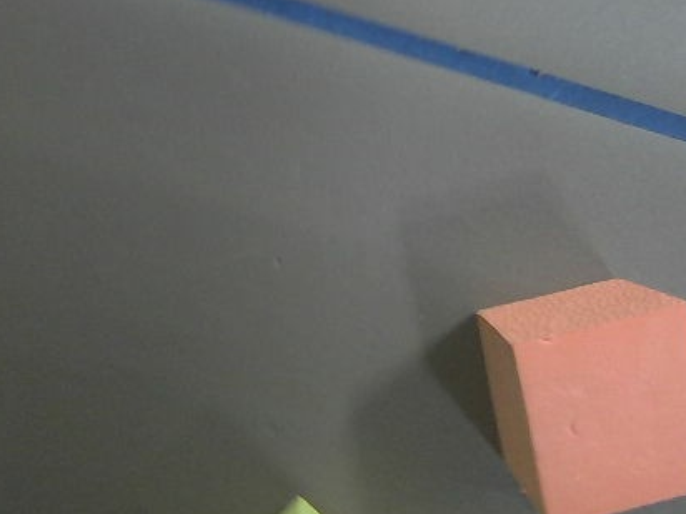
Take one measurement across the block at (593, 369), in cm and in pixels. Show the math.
Real size ≈ 8.1 cm
Opposite edges: (577, 288), (622, 511)
Apparent size = √((622 − 577)² + (511 − 288)²) = 227 px
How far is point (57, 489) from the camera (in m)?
0.29
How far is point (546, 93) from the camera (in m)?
0.31
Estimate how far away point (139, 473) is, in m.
0.29
